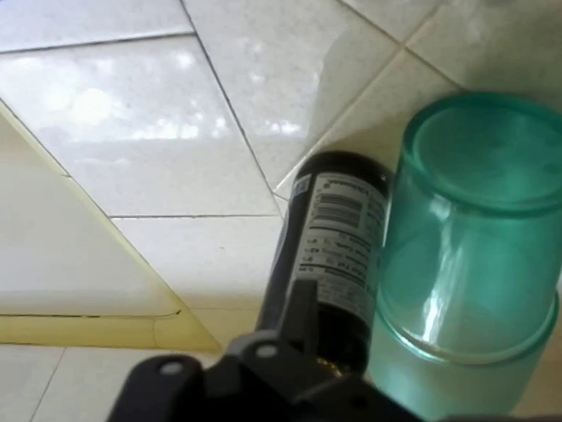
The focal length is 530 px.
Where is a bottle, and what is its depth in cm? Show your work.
Pixel: (339, 249)
Edges: (278, 243), (378, 269)
Size in pixels = √((378 - 278)² + (269 - 243)²) = 103 px
True size ≈ 4.1 cm
Distance = focal length × true size / size in pixels = 530 × 4.1 / 103 = 21.1 cm
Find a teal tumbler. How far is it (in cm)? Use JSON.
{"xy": [474, 249], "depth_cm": 18.8}
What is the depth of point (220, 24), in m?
0.19
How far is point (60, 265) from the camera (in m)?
0.38
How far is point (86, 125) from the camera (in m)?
0.24
